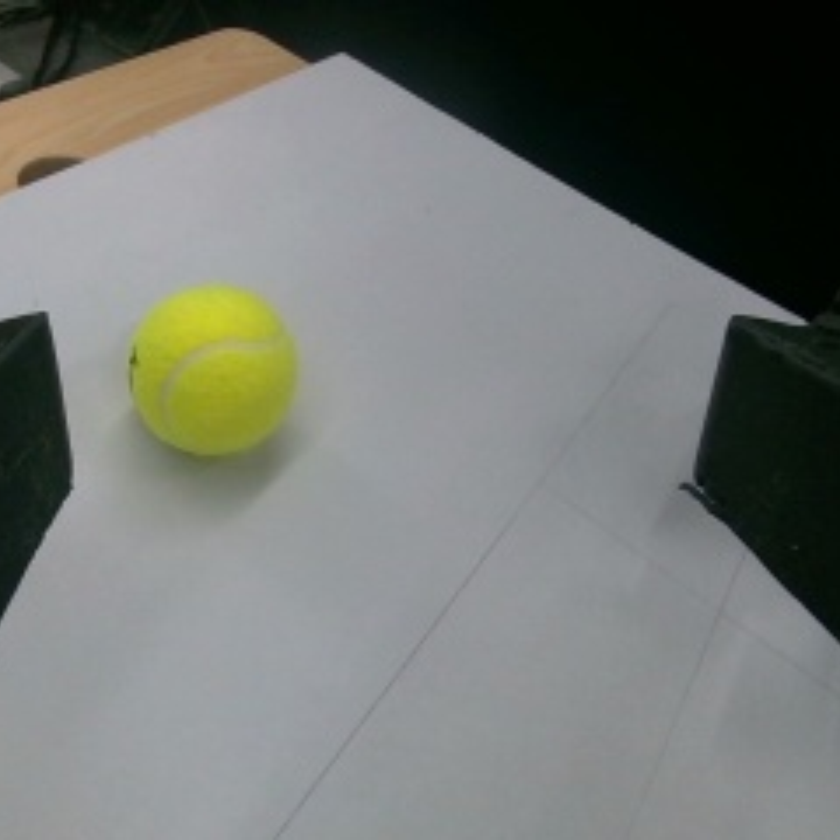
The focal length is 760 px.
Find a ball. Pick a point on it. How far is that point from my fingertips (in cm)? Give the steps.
Where the fingertips would meet: at (368, 387), depth ~ 10.8 cm
Ball: at (215, 369), depth ~ 27.2 cm
Ahead = object depth - fingertip depth = 27.2 - 10.8 = 16.4 cm
Right of the fingertips ~ -4.8 cm
Down from the fingertips ~ -1.4 cm
Distance = sqrt(ahead**2 + right**2 + down**2) = sqrt(16.4**2 + (-4.8)**2 + (-1.4)**2) = 17.1 cm
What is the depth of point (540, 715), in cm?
27.5
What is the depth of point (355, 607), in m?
0.286
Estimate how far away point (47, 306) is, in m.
0.349
